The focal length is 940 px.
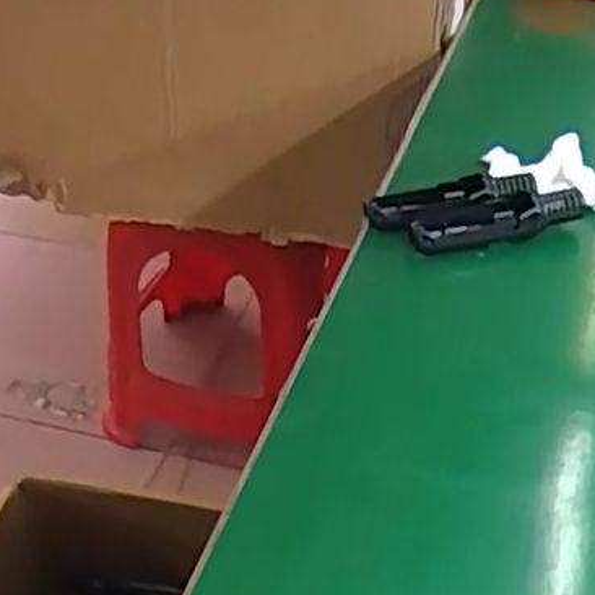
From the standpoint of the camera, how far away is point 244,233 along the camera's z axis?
1188mm

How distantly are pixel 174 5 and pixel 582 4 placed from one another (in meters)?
0.459

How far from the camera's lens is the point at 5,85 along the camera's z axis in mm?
1176

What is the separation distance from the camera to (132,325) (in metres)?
1.408

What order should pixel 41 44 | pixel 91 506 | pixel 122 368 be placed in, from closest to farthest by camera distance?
pixel 91 506 < pixel 41 44 < pixel 122 368

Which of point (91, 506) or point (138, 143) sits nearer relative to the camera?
point (91, 506)

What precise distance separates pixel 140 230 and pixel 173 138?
0.185 m

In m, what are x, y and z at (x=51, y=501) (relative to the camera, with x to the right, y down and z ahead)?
(-0.275, 0.228, 1.033)

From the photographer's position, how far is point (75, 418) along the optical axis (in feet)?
5.169

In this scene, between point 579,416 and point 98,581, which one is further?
point 98,581

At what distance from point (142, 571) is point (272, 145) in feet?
1.727

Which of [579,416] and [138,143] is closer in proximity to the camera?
[579,416]

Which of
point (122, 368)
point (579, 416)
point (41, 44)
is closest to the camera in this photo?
point (579, 416)

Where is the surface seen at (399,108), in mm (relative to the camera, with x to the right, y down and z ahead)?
(111, -208, 1045)

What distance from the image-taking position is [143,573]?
3.475 ft

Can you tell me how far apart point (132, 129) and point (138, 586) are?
1.815 ft

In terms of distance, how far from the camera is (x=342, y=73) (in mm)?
1070

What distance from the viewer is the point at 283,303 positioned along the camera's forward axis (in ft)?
4.004

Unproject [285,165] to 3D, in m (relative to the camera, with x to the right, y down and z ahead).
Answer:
(-0.015, -0.162, 1.154)

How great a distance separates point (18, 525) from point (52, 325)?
1152 mm

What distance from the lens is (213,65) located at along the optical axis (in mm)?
1115

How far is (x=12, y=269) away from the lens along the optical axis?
215.5 centimetres

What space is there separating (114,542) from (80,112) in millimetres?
529
